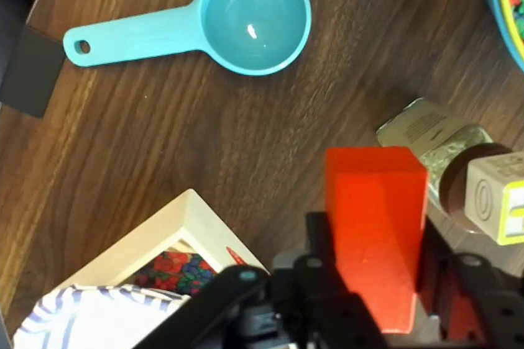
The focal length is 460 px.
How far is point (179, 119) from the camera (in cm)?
29.1
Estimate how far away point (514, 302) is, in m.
0.101
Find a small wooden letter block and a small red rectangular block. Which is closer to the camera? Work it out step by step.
Small wooden letter block: at (516, 185), depth ≈ 18.7 cm
Small red rectangular block: at (375, 176), depth ≈ 14.8 cm
Comparison: 14.8 < 18.7
Answer: small red rectangular block
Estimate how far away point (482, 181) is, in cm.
20.3
